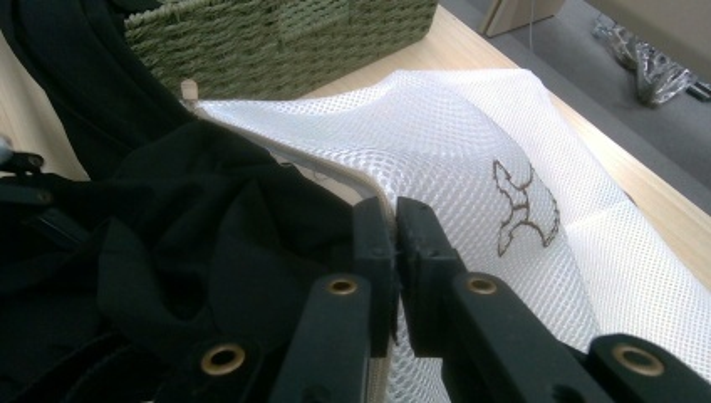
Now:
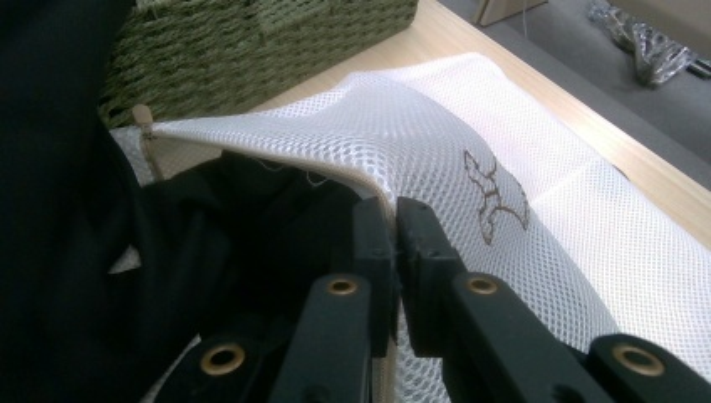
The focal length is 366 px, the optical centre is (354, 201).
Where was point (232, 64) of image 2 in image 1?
[249, 69]
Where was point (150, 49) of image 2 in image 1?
[169, 52]
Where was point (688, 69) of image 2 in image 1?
[687, 91]
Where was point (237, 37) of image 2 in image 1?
[256, 43]
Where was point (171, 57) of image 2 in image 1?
[190, 61]
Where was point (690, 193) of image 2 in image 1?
[694, 221]
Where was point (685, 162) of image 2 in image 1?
[681, 182]
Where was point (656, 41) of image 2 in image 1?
[658, 61]
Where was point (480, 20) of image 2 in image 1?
[486, 31]
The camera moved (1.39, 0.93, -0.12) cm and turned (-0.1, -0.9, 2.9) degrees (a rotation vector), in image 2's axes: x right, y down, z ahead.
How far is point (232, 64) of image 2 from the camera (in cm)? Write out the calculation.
Match in image 1: (249, 69)
Lens distortion: small
Without the rotation = (249, 69) rotated by (0.1, 0.9, -2.9) degrees = (249, 74)
Shift in x = 249 - 232 = 17 px
Pixels from centre = 249 - 354 = -105 px
Depth = (focal length × move right - pixels from centre × move ahead) / shift = (366 × 1.39 - (-105) × (-0.12)) / 17 = (508.74 - 12.6) / 17 = 496.14 / 17 = 29.2 cm
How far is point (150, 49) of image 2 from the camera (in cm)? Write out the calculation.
Match in image 1: (169, 52)
Lens distortion: small
Without the rotation = (169, 52) rotated by (0.1, 0.9, -2.9) degrees = (169, 62)
Shift in x = 169 - 150 = 19 px
Pixels from centre = 169 - 354 = -185 px
Depth = (focal length × move right - pixels from centre × move ahead) / shift = (366 × 1.39 - (-185) × (-0.12)) / 19 = (508.74 - 22.2) / 19 = 486.54 / 19 = 25.6 cm
